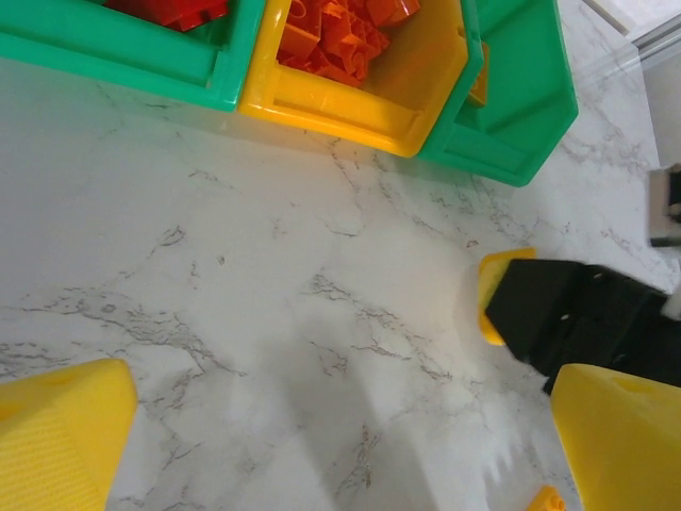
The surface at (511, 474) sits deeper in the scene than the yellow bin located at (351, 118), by 63 millimeters.
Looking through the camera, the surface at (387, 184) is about 295 millimeters away.
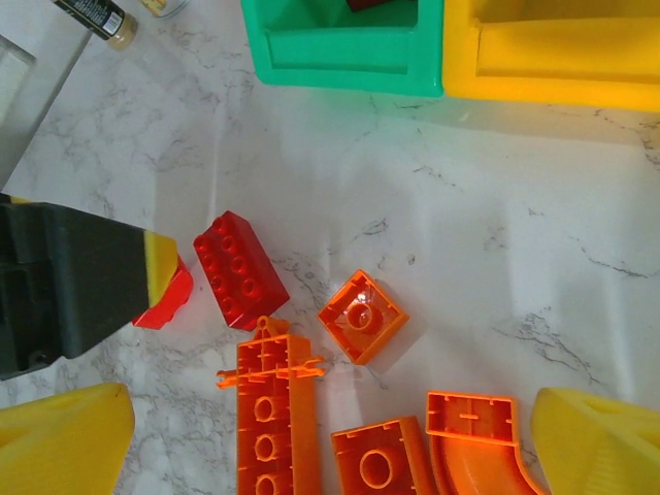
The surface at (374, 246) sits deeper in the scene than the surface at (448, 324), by 29 millimeters.
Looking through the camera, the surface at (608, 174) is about 164 millimeters away.
